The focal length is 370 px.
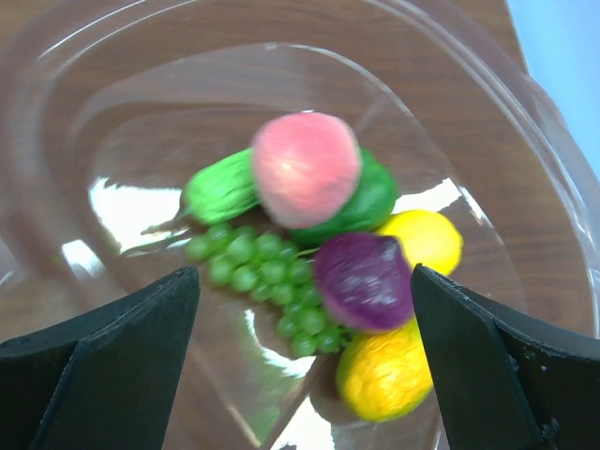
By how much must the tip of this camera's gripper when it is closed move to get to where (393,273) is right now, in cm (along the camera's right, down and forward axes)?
(5.6, 0.9, 8.5)

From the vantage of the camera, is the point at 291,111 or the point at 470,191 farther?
the point at 470,191

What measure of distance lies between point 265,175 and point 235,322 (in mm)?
127

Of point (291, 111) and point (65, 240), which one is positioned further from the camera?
point (291, 111)

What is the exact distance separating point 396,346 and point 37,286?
25.5 centimetres

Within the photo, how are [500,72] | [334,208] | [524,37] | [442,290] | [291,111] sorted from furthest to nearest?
[524,37] → [291,111] → [500,72] → [334,208] → [442,290]

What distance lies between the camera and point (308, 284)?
27.1cm

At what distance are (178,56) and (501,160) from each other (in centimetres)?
36.1

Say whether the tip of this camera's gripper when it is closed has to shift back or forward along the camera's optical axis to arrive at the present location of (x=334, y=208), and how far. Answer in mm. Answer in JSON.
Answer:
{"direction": "forward", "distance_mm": 88}

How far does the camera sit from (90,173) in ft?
0.951

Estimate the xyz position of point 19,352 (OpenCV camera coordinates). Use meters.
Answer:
(-0.051, 0.021, 0.064)

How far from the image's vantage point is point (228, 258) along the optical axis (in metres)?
0.271

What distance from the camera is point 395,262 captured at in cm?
23.7

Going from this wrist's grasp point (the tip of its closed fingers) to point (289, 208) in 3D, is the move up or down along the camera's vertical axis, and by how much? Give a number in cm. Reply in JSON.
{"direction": "up", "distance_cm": 3.2}

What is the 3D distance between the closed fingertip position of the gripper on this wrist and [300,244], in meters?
0.129

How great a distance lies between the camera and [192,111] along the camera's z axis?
329 mm

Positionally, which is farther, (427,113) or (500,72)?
(427,113)

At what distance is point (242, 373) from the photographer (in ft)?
0.926

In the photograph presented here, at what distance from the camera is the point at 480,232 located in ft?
1.259

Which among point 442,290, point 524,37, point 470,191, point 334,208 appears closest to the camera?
point 442,290

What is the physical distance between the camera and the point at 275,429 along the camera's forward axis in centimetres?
27.7

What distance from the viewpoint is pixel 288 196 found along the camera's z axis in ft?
0.746

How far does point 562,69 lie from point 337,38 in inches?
12.43

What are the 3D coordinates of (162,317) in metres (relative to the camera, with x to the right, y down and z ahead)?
(-0.045, 0.027, 0.114)

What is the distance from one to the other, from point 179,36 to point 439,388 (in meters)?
0.366

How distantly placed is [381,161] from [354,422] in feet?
0.787

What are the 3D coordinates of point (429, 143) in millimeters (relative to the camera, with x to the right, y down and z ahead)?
(132, -94, 397)
